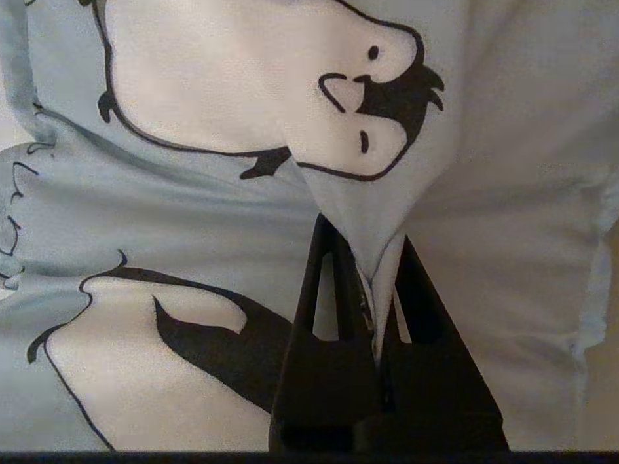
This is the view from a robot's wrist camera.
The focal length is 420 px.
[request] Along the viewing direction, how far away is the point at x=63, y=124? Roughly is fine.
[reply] Around 6in
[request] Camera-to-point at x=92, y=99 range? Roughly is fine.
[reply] Around 6in
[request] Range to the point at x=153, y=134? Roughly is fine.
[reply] Around 6in
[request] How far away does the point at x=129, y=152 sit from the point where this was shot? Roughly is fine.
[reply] Around 6in
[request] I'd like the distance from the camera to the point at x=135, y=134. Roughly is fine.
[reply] Around 6in
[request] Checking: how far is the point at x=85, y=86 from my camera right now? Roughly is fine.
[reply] Around 6in
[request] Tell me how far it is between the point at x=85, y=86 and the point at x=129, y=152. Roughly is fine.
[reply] Around 1in
